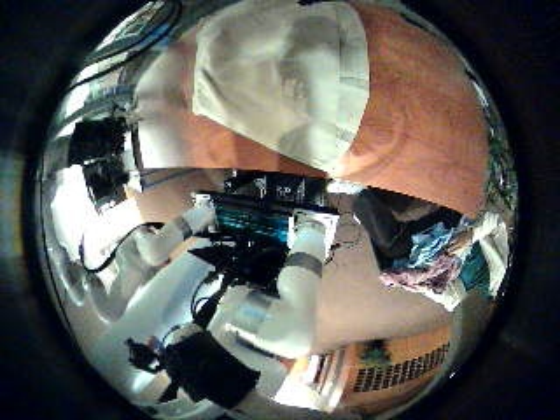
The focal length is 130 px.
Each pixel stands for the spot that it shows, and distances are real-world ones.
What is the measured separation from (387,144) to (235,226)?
1.804 feet

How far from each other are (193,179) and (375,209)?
6.157ft

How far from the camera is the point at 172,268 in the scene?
63.9cm

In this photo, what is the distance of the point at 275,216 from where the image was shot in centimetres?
43.0

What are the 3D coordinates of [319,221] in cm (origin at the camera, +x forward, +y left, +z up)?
(37.3, -12.8, -4.3)

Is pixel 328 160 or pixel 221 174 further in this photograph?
pixel 221 174

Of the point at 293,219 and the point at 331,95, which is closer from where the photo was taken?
the point at 331,95

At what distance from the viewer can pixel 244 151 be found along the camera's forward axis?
0.313 m

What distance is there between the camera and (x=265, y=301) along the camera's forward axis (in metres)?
0.202

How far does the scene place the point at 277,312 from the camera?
177mm

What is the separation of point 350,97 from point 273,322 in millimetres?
408

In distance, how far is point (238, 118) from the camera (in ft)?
0.872

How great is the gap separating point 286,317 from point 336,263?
140.9 cm

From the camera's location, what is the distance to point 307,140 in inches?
9.77

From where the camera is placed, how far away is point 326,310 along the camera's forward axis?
184.5cm

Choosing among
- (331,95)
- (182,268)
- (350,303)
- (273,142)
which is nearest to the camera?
(331,95)

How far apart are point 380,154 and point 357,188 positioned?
699 millimetres

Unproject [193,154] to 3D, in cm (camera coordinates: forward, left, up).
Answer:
(38.2, 27.5, 17.4)

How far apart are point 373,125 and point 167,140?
26.59 inches

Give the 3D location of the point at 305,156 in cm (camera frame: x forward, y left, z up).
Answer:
(26.5, -6.3, 10.6)

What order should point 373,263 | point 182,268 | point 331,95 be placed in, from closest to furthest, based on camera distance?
1. point 331,95
2. point 182,268
3. point 373,263

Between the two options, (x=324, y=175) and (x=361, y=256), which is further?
(x=361, y=256)

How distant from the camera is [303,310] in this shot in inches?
6.95
